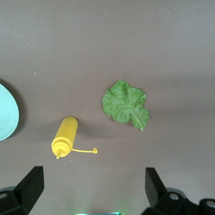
The remaining forward travel before the fingers are even with the yellow squeeze bottle at x=65, y=136 is 0.23m.
Distance from the claw tips to the lettuce leaf at x=124, y=105 is estimated at 0.34m.
The left/right gap between the gripper fingers and the yellow squeeze bottle at x=65, y=136 measures 0.08m to the left.
